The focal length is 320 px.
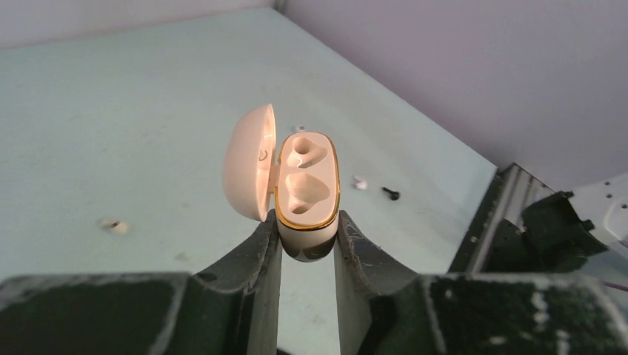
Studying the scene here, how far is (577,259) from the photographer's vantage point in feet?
1.297

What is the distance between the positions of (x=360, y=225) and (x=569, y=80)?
1.655 ft

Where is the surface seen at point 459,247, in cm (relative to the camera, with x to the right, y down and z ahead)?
(23.2, 11.2, 51.2)

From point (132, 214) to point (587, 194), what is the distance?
559 mm

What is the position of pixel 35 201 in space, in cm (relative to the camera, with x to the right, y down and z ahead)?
(-31.0, 2.6, 34.9)

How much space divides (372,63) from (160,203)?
0.627 meters

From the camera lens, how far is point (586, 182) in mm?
659

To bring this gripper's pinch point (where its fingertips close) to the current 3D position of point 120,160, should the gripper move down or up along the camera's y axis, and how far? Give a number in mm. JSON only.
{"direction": "up", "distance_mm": 41}

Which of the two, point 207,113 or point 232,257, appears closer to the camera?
point 232,257

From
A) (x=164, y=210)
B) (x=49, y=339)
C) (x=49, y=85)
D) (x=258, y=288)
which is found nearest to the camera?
(x=49, y=339)

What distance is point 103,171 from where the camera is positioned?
0.397 meters

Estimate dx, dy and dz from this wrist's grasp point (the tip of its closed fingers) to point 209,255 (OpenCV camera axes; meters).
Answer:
(-0.123, 0.073, 0.223)

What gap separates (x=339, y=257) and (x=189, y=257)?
300mm

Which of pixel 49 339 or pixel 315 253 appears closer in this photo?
pixel 49 339

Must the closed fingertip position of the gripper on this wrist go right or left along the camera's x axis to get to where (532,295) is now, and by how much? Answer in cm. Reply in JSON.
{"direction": "right", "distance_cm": 2.5}

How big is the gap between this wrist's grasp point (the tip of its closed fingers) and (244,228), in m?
0.280

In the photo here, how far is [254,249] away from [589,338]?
7.9 centimetres

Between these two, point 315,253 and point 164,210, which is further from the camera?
point 164,210

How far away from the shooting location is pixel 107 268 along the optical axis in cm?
32.9

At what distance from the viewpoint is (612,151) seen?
612mm

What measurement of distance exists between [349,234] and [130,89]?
523mm

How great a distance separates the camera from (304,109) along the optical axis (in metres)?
0.610

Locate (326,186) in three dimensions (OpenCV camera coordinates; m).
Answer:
(0.004, 0.003, 0.111)

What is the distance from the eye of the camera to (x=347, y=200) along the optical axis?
497mm

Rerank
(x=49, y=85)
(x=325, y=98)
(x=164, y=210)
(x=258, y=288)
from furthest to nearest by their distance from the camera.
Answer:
(x=325, y=98) > (x=49, y=85) > (x=164, y=210) > (x=258, y=288)

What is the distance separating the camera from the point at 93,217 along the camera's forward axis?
35.8 cm

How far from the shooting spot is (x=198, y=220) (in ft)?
1.302
